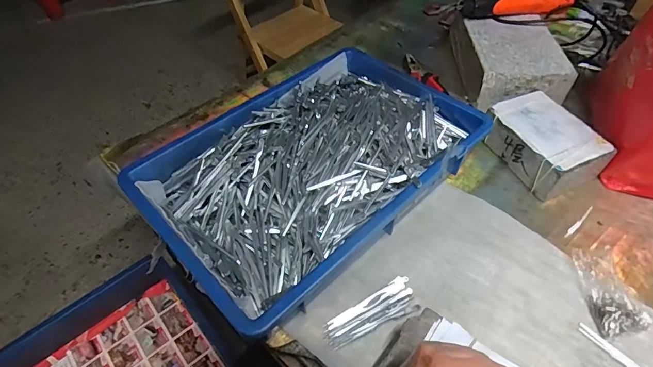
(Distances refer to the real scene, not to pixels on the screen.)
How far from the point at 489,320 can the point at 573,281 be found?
0.112 metres

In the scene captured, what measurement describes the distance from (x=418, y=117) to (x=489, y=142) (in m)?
0.140

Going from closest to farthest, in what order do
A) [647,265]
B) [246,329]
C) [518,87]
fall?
[246,329] → [647,265] → [518,87]

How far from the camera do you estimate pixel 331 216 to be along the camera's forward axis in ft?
1.529

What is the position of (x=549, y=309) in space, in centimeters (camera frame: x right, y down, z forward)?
(24.9, 14.1, 43.4)

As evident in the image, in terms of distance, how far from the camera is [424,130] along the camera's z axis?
524 millimetres

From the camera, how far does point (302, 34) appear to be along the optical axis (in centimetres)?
121.6

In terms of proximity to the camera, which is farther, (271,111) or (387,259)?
(271,111)

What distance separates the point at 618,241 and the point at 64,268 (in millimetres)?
1211

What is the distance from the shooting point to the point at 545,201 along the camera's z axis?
53.3 cm

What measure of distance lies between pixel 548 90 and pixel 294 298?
504mm

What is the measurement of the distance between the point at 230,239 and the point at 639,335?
1.509 feet

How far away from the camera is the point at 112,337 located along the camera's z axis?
672mm

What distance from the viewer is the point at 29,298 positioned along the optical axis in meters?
0.973

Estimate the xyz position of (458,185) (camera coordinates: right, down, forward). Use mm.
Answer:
(187, 3, 547)

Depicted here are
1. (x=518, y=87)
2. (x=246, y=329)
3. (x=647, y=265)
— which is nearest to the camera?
(x=246, y=329)

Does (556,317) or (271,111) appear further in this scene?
(271,111)

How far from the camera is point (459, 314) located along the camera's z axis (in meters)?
0.438

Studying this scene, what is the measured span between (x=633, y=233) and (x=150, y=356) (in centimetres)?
74.7

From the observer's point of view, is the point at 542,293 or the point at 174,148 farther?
the point at 174,148

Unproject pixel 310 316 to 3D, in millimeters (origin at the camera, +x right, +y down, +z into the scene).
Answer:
(-18, 149, 435)

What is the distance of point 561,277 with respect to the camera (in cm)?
45.4

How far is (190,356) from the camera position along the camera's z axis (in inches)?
26.07
